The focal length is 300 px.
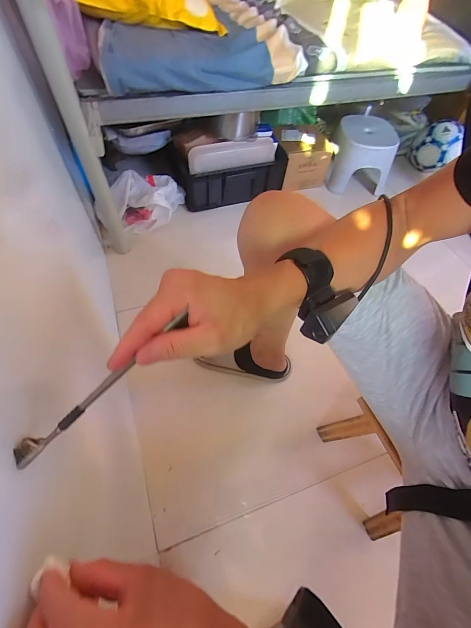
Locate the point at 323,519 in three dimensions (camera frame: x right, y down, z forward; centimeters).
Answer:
(20.6, 48.5, 71.3)

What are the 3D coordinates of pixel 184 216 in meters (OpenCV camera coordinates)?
(-0.197, -0.375, 1.171)

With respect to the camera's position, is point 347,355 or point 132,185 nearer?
point 347,355

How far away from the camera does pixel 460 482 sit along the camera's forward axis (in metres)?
0.349

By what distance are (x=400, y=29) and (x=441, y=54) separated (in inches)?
5.95

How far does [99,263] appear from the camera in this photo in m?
1.049

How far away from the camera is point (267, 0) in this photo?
1.010m

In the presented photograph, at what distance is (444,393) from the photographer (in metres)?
0.404

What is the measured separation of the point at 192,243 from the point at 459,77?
3.321ft

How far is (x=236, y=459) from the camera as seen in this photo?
75.0 cm

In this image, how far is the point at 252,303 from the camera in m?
0.255

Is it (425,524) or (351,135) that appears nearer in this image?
(425,524)

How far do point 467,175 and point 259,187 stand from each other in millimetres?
874

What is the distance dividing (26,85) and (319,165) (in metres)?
0.981

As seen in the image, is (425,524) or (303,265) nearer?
(303,265)

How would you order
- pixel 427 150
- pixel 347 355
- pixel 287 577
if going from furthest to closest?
pixel 427 150 → pixel 287 577 → pixel 347 355

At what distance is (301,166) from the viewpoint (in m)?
1.214

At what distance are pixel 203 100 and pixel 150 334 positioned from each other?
75.6 cm

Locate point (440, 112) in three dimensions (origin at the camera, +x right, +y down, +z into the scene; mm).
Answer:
(954, -937, 1410)

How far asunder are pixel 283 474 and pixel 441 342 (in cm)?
49.4

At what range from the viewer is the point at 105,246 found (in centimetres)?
107.3

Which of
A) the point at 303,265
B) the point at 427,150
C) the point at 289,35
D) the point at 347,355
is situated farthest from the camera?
the point at 427,150

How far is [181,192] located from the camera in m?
1.159
